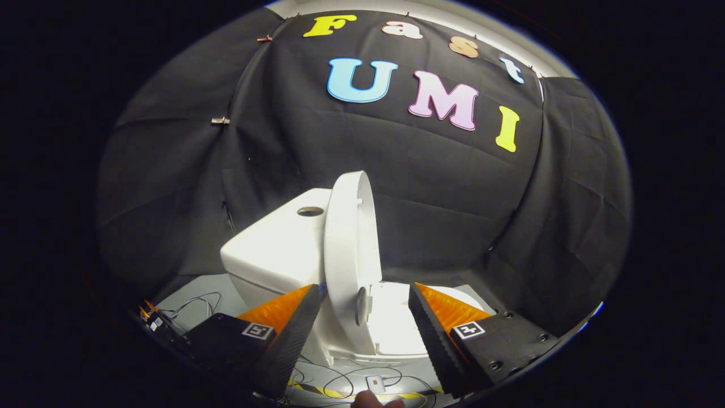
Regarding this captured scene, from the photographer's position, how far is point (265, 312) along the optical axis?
0.295 ft

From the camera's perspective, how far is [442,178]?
833 mm

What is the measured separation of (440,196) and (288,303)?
2.911 feet

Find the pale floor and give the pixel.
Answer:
(208, 284)

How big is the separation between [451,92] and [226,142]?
46.87 inches

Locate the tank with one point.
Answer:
(277,249)

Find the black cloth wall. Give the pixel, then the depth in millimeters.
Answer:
(452, 192), 863 millimeters

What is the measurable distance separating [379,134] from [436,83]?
1.478 feet

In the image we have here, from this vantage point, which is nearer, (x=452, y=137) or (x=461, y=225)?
(x=452, y=137)

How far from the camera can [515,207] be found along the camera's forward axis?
2.963 ft

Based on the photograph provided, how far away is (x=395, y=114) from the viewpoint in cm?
72.0

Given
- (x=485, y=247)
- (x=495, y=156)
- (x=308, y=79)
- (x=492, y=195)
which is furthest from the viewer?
(x=485, y=247)

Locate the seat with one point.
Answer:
(391, 328)

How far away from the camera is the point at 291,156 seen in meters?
0.80

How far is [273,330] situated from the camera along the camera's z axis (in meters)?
0.07

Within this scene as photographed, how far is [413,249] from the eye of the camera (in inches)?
39.89

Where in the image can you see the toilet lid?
(349, 249)

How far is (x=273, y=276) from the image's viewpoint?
0.15 m

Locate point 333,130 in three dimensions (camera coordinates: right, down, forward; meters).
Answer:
(-0.151, -0.415, 0.747)

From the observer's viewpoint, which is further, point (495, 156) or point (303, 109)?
point (495, 156)

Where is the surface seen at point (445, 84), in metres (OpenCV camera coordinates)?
(0.387, -0.725, 0.648)

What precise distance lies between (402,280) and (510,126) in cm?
126.1
